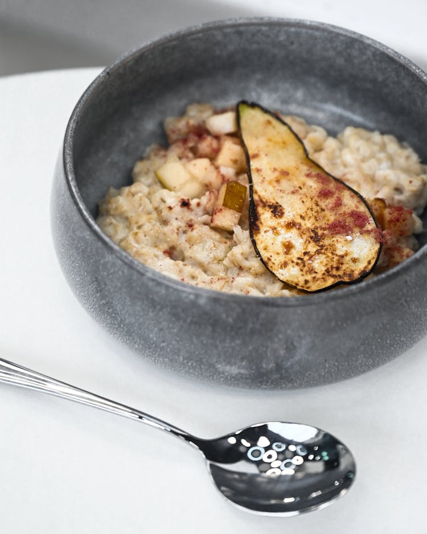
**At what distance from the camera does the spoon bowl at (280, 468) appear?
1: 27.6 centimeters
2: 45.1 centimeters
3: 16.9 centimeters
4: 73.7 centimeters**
2: 45.1 centimeters

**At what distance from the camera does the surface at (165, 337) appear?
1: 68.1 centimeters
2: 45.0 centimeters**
2: 45.0 centimeters

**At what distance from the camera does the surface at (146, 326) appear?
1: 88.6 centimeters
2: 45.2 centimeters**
2: 45.2 centimeters

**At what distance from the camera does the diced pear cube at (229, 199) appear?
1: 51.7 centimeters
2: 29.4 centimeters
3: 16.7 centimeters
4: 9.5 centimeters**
1: 51.7 centimeters

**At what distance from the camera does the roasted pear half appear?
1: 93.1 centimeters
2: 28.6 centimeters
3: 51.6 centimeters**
3: 51.6 centimeters

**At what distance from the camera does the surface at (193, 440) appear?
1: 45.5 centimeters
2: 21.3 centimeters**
1: 45.5 centimeters

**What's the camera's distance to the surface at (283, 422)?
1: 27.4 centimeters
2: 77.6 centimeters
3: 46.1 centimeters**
3: 46.1 centimeters

